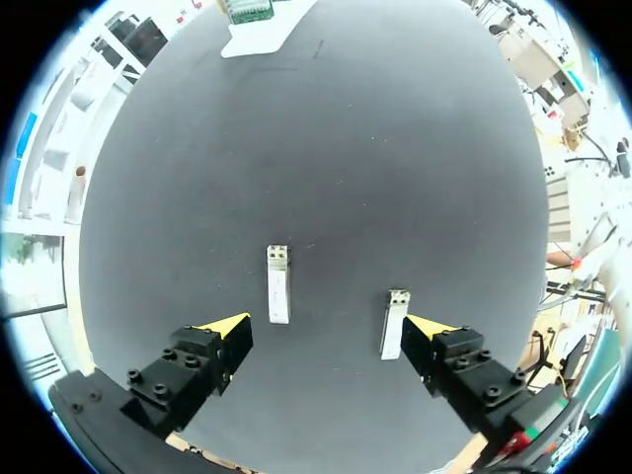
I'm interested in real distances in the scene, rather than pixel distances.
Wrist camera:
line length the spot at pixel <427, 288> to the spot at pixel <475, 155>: 5.5 in
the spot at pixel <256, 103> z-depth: 6.1 in
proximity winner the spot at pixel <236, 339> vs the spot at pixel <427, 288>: the spot at pixel <236, 339>
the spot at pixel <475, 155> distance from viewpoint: 6.0 in
